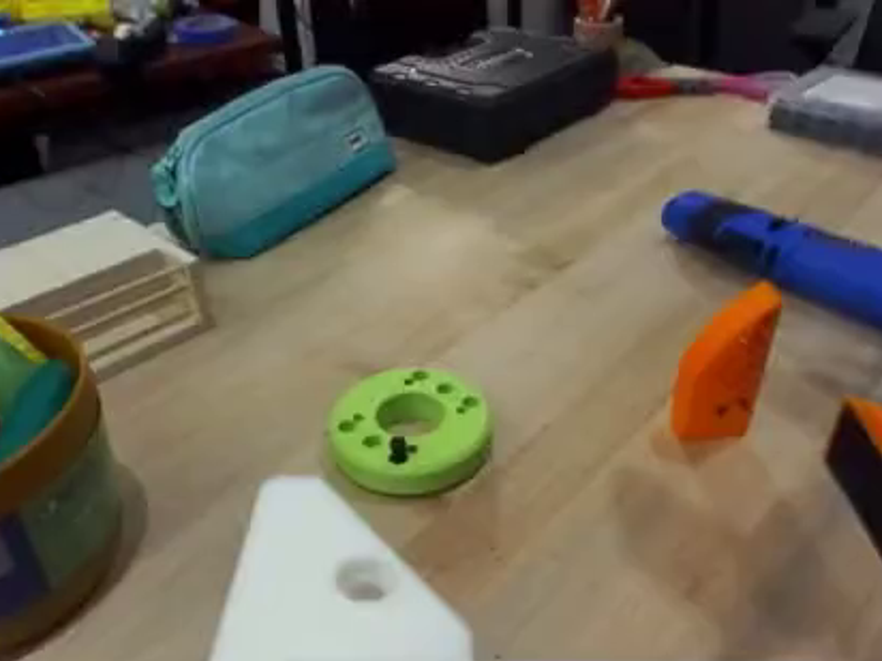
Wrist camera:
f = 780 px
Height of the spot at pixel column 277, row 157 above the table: 56 millimetres
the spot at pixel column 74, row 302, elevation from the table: 39 millimetres
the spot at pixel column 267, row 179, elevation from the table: 46 millimetres
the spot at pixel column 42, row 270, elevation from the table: 50 millimetres
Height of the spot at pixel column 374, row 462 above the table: 19 millimetres
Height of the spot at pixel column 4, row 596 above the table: 41 millimetres
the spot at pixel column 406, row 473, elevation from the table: 18 millimetres
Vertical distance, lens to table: 291 millimetres
